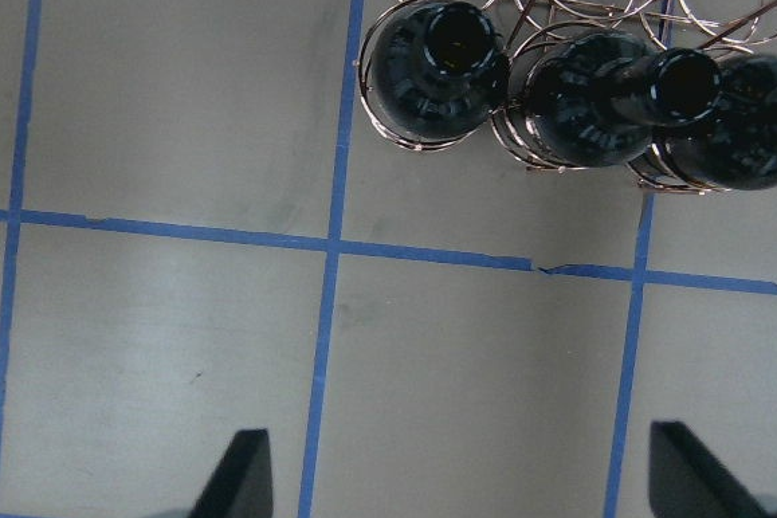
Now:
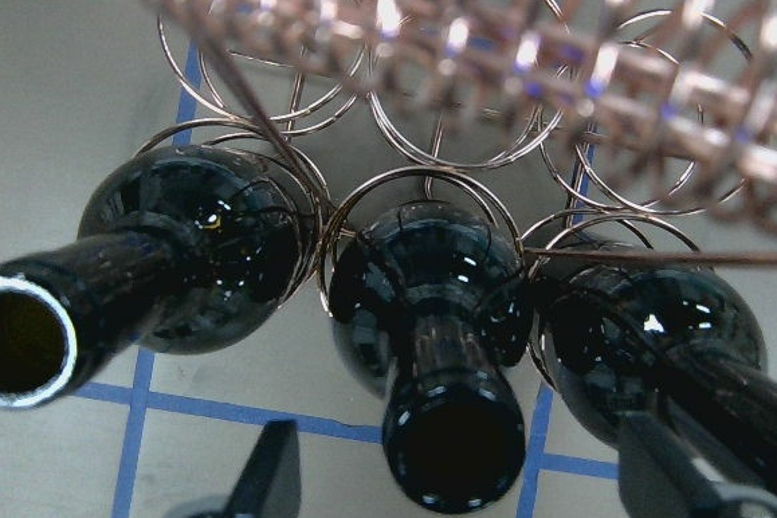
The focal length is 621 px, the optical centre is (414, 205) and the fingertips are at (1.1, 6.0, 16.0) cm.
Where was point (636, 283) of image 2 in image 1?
[736, 70]
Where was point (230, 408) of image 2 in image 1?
[403, 249]
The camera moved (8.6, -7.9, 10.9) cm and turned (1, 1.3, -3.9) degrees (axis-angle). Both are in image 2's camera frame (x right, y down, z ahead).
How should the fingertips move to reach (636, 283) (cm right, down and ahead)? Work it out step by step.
Match in image 1: (736, 70)
Lens distortion: small
With the camera's turn undone = (736, 70) rotated by (-1, -1.3, 3.9) degrees = (725, 104)
Disparity in y = 104 - 283 = -179 px
Pixels from centre = 104 - 205 = -101 px
Depth = (focal length * move down - pixels from centre * move ahead) / disparity = (621 * (-7.9) - (-101) * 10.9) / (-179) = (-4905.9 - (-1100.9)) / (-179) = -3805 / (-179) = 21.3 cm
Right of the camera = (x - centre x) * depth / focal length = (636 - 414) * 21.3 / 621 = 7.6 cm
Down from the camera = (y - centre y) * depth / focal length = (283 - 205) * 21.3 / 621 = 2.7 cm
From the fingertips = (right, down, depth) - fingertips = (7.6, 2.7, 21.3) - (1.1, 6.0, 16.0) = (6.5, -3.3, 5.3) cm
Would the fingertips close on that exact spot? no
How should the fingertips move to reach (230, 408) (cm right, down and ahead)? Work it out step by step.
Match in image 1: (403, 249)
Lens distortion: small
With the camera's turn undone = (403, 249) rotated by (-1, -1.3, 3.9) degrees = (386, 259)
Disparity in x = 386 - 230 = 156 px
Pixels from centre = 386 - 414 = -28 px
Depth = (focal length * move right - pixels from centre * move ahead) / disparity = (621 * 8.6 - (-28) * 10.9) / 156 = (5340.6 - (-305.2)) / 156 = 5645.8 / 156 = 36.2 cm
Right of the camera = (x - centre x) * depth / focal length = (230 - 414) * 36.2 / 621 = -10.7 cm
Down from the camera = (y - centre y) * depth / focal length = (408 - 205) * 36.2 / 621 = 11.8 cm
From the fingertips = (right, down, depth) - fingertips = (-10.7, 11.8, 36.2) - (1.1, 6.0, 16.0) = (-11.8, 5.8, 20.2) cm
Would the fingertips close on that exact spot? no
